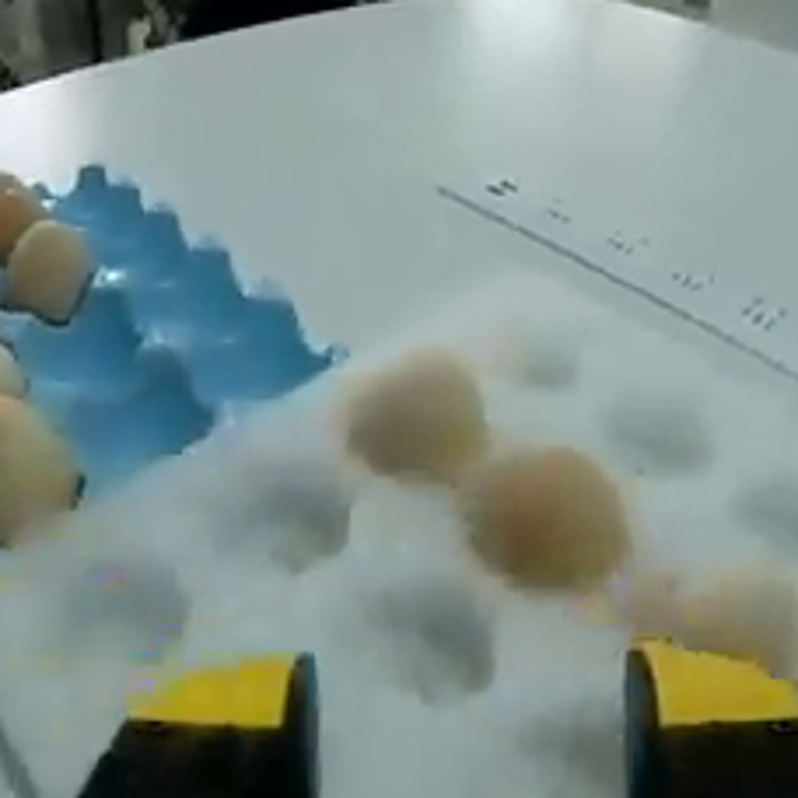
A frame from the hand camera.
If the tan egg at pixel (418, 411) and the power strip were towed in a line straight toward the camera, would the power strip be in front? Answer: no
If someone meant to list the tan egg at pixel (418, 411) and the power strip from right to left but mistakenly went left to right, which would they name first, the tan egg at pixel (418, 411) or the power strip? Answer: the tan egg
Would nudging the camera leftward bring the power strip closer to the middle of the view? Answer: no
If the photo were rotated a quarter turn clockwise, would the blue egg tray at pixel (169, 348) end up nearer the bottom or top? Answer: top
